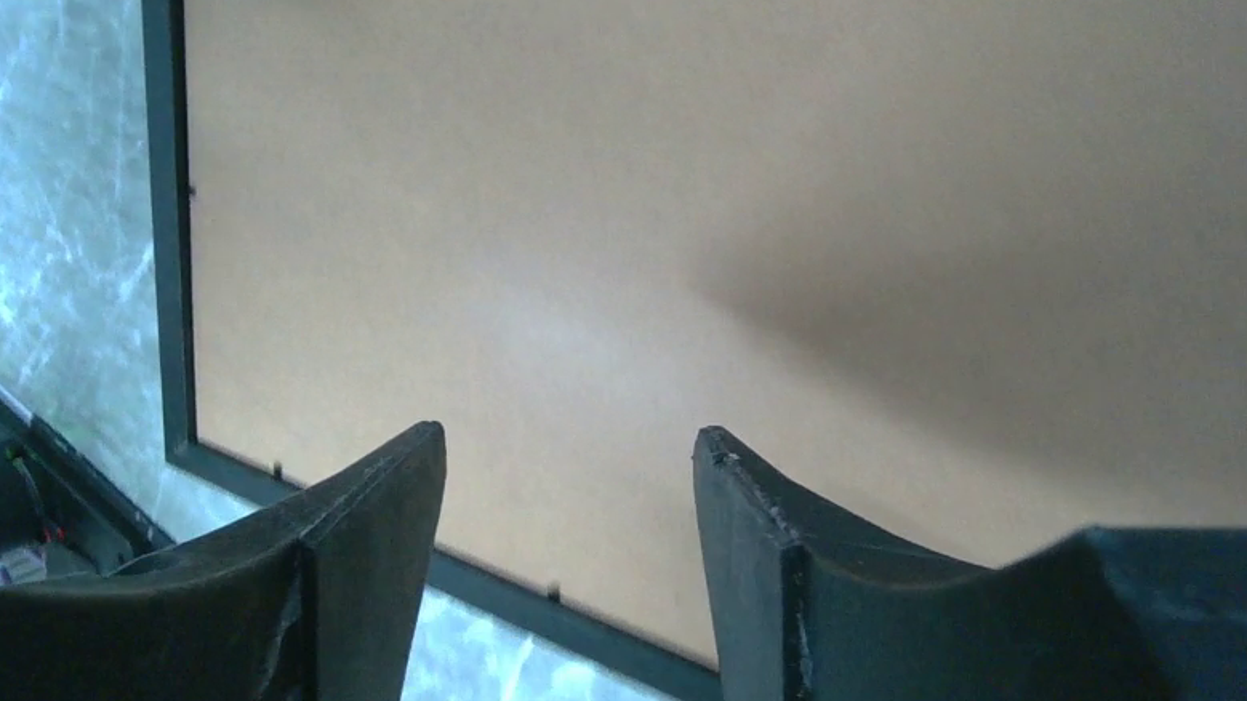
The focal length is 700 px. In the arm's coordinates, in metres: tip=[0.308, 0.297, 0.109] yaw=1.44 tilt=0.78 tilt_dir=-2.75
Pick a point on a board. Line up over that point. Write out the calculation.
Board: at (626, 210)
Going straight down, the gripper lands at: (686, 363)
Offset right in the picture ≈ -0.020 m
Offset up in the picture ≈ 0.047 m
Picture right, in the arm's axes = (cos(yaw), sin(yaw)) = (cos(1.44), sin(1.44)) = (0.130, 0.991)
Picture up, in the arm's axes = (-sin(yaw), cos(yaw)) = (-0.991, 0.130)
Move = offset right * picture right + offset up * picture up = -0.020 * (0.130, 0.991) + 0.047 * (-0.991, 0.130) = (-0.049, -0.014) m
New position = tip + move = (0.308, 0.297) + (-0.049, -0.014) = (0.259, 0.283) m
Distance to move = sqrt((-0.049)^2 + (-0.014)^2) = 0.051 m
Lined up already (within 0.02 m)? 0.051 >= 0.02, so no
